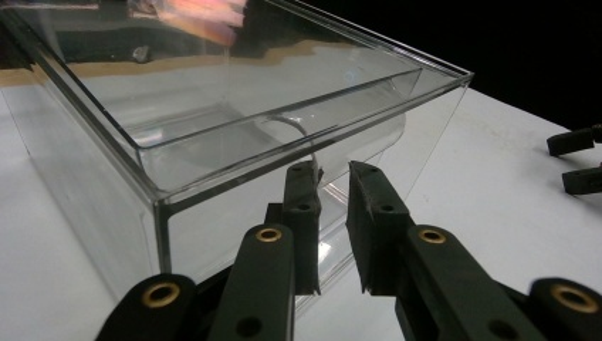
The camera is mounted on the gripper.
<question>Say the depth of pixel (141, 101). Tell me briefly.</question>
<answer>The distance from the camera to pixel (141, 101) is 25.6 centimetres.</answer>
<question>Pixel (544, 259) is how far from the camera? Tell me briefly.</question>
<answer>The camera sees pixel (544, 259) at a depth of 22.6 centimetres.</answer>
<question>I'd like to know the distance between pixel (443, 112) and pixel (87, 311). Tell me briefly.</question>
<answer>The distance of pixel (443, 112) from pixel (87, 311) is about 19.3 centimetres.</answer>
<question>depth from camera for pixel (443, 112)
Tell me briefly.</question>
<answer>The camera sees pixel (443, 112) at a depth of 15.5 centimetres.</answer>
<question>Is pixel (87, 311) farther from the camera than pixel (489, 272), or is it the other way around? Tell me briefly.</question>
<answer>Of pixel (87, 311) and pixel (489, 272), the one sitting further away is pixel (489, 272).</answer>
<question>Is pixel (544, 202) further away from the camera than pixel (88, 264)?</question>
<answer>Yes</answer>
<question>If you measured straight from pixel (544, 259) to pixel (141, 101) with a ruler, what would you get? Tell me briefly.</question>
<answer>distance from pixel (544, 259) to pixel (141, 101) is roughly 33.8 centimetres</answer>
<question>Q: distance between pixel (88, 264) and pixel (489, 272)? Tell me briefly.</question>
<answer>Taking depth into account, pixel (88, 264) and pixel (489, 272) are 23.9 centimetres apart.</answer>
